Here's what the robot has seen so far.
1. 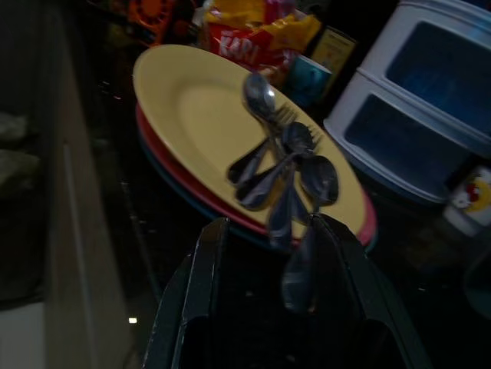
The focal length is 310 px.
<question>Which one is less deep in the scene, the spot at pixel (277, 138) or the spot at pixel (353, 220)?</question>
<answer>the spot at pixel (353, 220)</answer>
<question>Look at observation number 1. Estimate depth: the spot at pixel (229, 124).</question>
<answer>28.1 centimetres</answer>
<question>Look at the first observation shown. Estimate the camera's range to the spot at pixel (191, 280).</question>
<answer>7.4 centimetres</answer>
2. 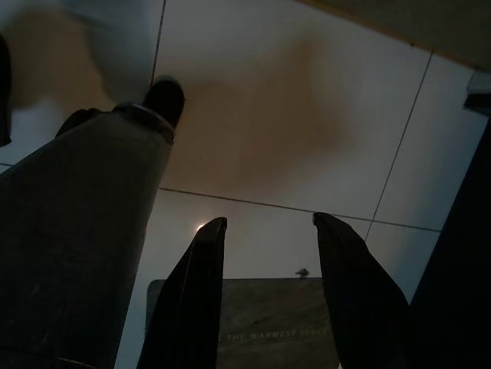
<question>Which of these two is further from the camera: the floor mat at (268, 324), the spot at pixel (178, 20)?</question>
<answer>the floor mat at (268, 324)</answer>
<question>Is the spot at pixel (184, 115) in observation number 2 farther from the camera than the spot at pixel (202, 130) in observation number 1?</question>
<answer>yes</answer>
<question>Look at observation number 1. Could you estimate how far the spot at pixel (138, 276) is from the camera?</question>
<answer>17.0 centimetres</answer>
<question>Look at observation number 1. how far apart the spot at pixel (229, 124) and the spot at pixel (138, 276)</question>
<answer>15.7 centimetres</answer>
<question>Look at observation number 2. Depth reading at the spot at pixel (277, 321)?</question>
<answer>79.1 centimetres</answer>
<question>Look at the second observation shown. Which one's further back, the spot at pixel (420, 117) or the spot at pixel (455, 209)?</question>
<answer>the spot at pixel (455, 209)</answer>
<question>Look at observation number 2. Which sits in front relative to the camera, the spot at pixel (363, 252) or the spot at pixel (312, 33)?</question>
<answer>the spot at pixel (363, 252)</answer>
